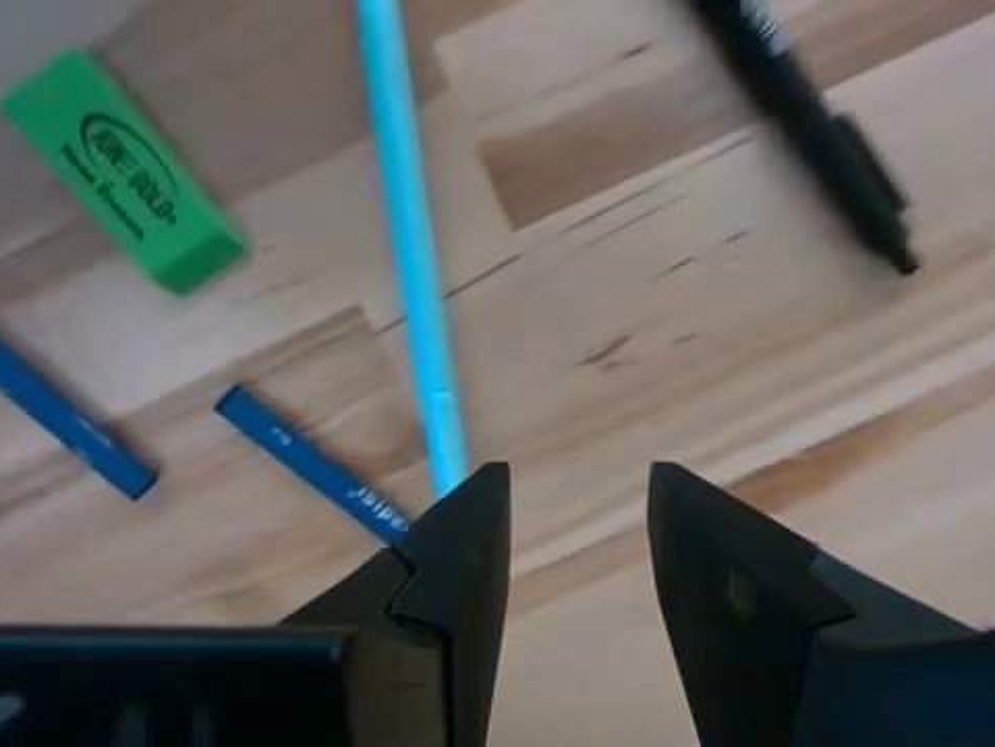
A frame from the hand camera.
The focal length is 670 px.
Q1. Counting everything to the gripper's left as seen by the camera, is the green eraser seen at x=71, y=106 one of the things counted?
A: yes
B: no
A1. A

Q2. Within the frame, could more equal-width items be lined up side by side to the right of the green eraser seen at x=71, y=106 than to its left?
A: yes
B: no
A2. A

